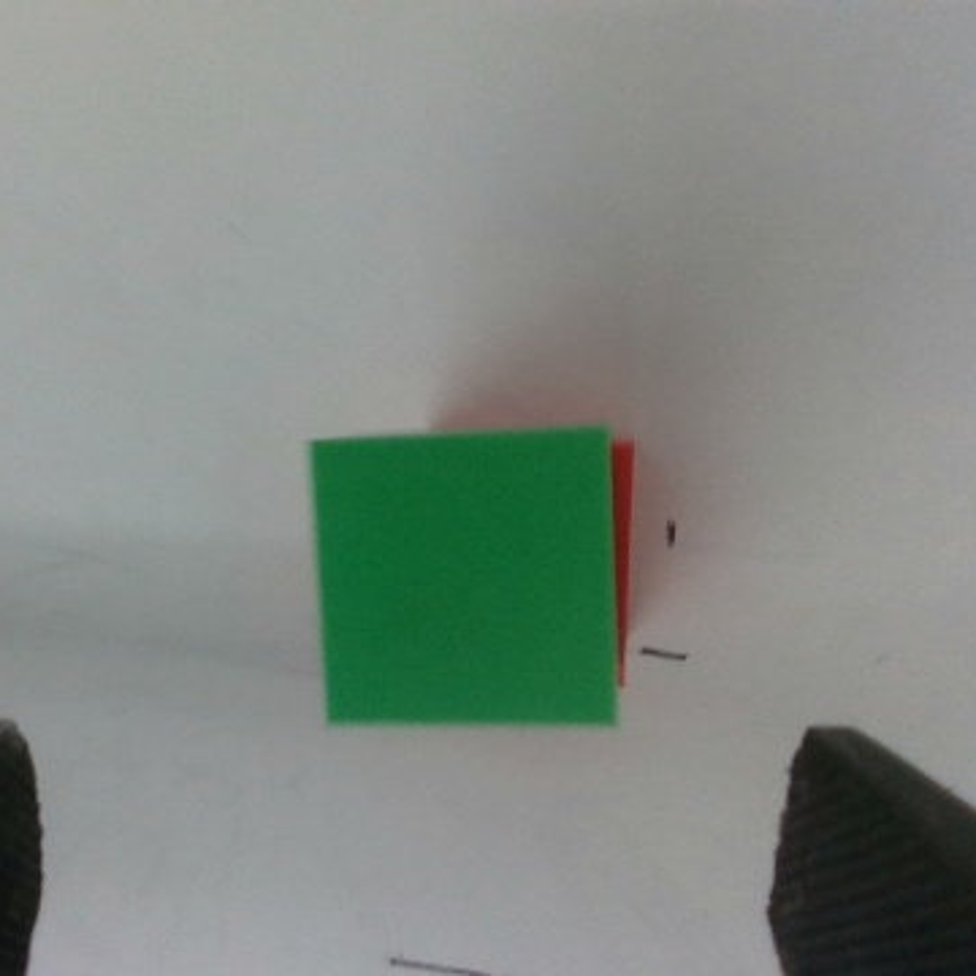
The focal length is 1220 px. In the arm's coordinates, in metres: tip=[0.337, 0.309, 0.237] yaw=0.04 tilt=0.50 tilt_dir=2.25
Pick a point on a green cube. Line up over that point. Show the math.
Green cube: at (467, 581)
Spot straight below the gripper: (557, 689)
Gap right in the image ≈ -0.015 m
Gap up in the image ≈ 0.020 m
Image right, in the arm's axes = (cos(yaw), sin(yaw)) = (cos(0.04), sin(0.04)) = (0.999, 0.040)
Image up, in the arm's axes = (-sin(yaw), cos(yaw)) = (-0.040, 0.999)
Move = gap right × image right + gap up × image up = -0.015 × (0.999, 0.040) + 0.020 × (-0.040, 0.999) = (-0.016, 0.019) m
New position = tip + move = (0.337, 0.309) + (-0.016, 0.019) = (0.321, 0.328) m
Distance to move = √((-0.016)² + 0.019²) = 0.025 m
Lined up to begin with (within 0.02 m)? 0.025 ≥ 0.02, so no
